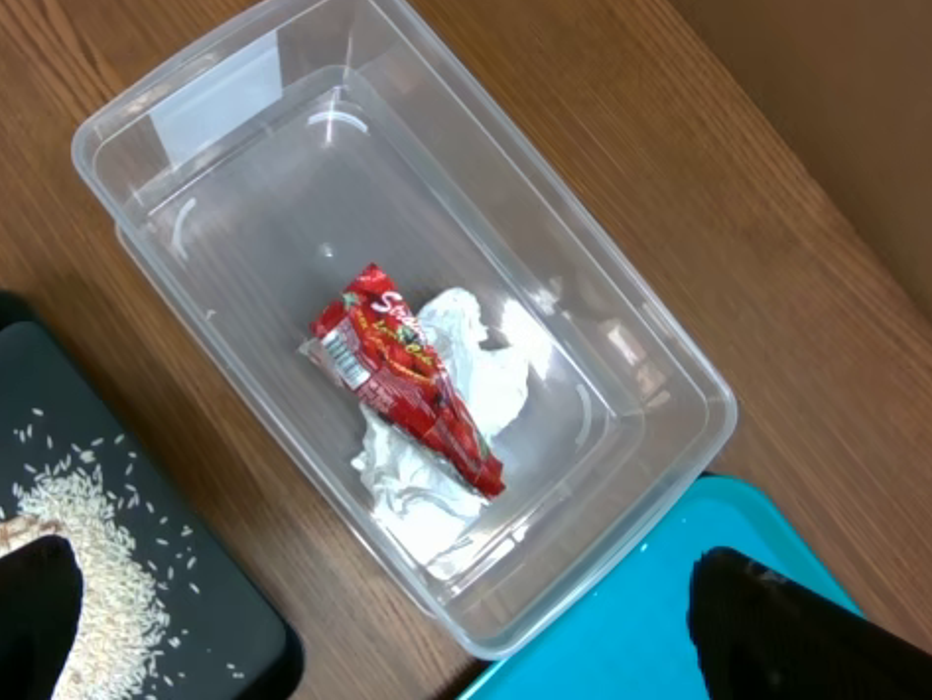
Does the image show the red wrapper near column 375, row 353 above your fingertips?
Yes.

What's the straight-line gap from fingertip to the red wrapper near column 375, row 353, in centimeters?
~24.3 cm.

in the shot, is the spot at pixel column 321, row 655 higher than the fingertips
No.

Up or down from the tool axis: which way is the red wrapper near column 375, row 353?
Down.

